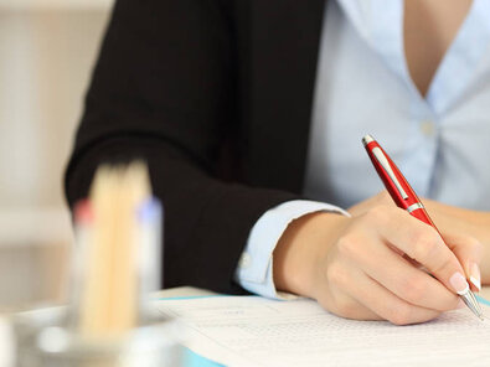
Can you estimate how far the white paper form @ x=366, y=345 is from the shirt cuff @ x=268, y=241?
My estimate is 7.8 inches.
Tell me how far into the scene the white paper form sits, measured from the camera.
I'd estimate 32.0 inches.
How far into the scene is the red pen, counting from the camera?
Roughly 36.2 inches.
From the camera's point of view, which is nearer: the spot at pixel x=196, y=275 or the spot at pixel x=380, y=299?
The spot at pixel x=380, y=299.
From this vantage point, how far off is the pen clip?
The depth is 36.3 inches.
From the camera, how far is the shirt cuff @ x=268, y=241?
Close to 38.9 inches.
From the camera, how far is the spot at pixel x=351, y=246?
34.9 inches or so.
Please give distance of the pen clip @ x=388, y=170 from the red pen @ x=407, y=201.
My estimate is 0.9 inches.
